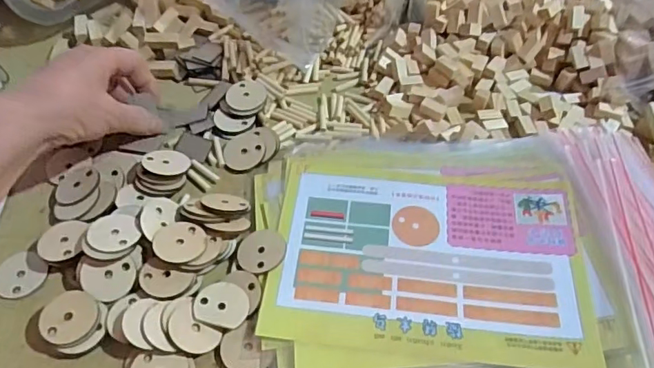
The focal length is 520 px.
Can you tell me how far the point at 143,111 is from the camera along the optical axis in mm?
408

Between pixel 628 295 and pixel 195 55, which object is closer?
pixel 628 295

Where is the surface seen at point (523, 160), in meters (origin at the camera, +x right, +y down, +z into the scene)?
(0.154, -0.018, 0.404)

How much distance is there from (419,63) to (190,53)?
211mm

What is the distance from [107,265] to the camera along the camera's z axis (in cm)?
34.3

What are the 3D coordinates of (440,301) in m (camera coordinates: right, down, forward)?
(0.075, 0.077, 0.339)

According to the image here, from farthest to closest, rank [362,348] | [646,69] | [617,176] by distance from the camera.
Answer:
[646,69] > [617,176] > [362,348]

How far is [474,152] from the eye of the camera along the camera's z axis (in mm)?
415

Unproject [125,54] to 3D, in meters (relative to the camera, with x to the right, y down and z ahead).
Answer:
(-0.160, -0.103, 0.410)

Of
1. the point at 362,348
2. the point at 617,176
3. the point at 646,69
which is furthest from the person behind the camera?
the point at 646,69

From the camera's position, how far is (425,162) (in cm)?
41.1

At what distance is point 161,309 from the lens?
0.328 metres

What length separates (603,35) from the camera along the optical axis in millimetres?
453

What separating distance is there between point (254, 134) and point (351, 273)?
0.498ft

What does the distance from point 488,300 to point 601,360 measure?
0.238 ft

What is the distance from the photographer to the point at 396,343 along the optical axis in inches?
12.73

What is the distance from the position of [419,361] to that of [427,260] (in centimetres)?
7.1

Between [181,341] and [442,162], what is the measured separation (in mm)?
234

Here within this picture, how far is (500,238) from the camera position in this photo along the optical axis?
367 mm

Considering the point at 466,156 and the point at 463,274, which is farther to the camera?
the point at 466,156

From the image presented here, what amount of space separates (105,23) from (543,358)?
46.9 cm

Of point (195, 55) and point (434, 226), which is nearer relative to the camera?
point (434, 226)

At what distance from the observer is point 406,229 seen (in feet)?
1.223
